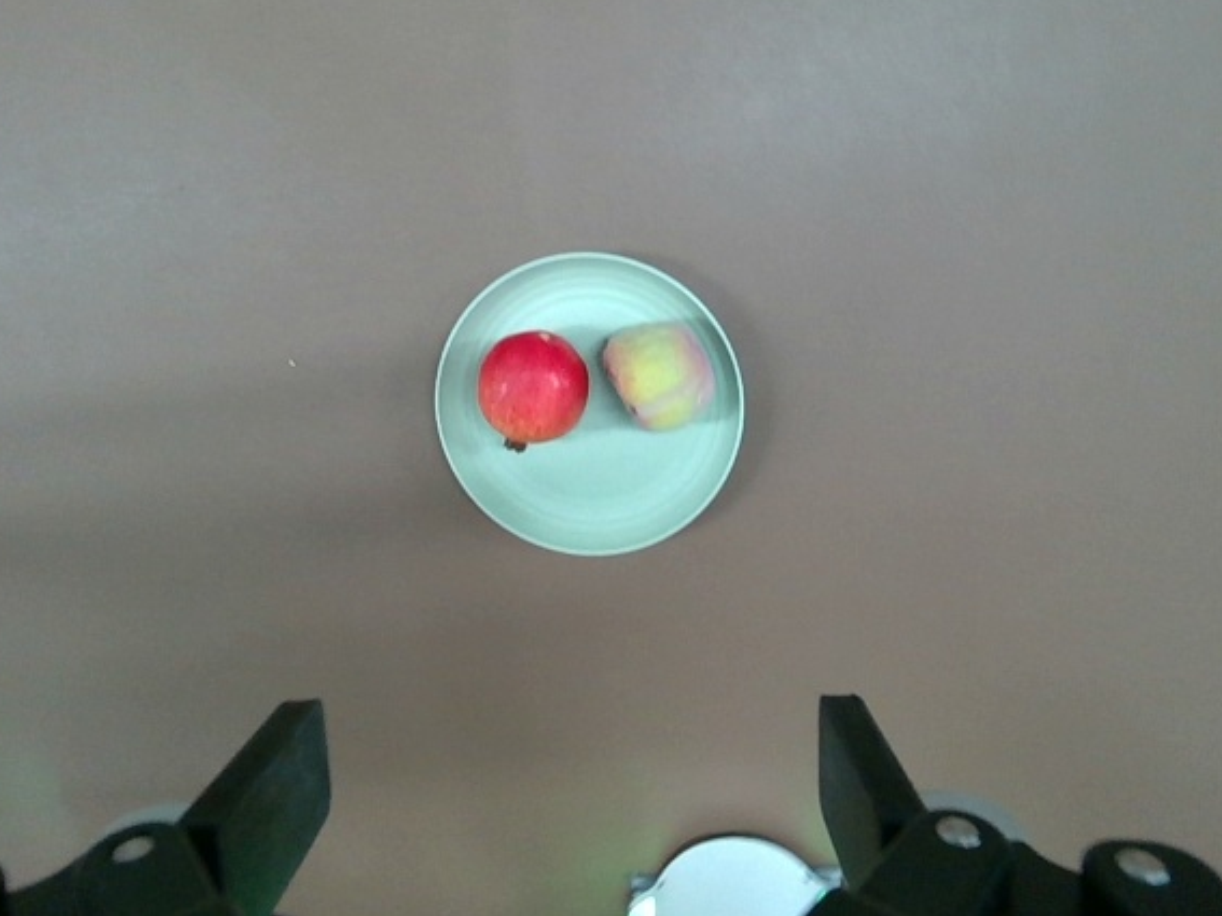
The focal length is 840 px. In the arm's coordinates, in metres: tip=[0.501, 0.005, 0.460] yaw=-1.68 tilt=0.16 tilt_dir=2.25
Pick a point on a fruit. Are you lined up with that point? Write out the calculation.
Fruit: at (533, 376)
Spot straight below the gripper: (674, 358)
Error right in the picture ≈ -0.093 m
Error up in the picture ≈ -0.012 m
Picture right, in the arm's axes = (cos(yaw), sin(yaw)) = (cos(-1.68), sin(-1.68)) = (-0.109, -0.994)
Picture up, in the arm's axes = (-sin(yaw), cos(yaw)) = (0.994, -0.109)
Move = error right * picture right + error up * picture up = -0.093 * (-0.109, -0.994) + (-0.012) * (0.994, -0.109) = (-0.002, 0.094) m
New position = tip + move = (0.501, 0.005) + (-0.002, 0.094) = (0.499, 0.099) m
Length of the move = sqrt((-0.002)^2 + 0.094^2) = 0.094 m
Lined up (within 0.02 m)? 0.094 >= 0.02, so no
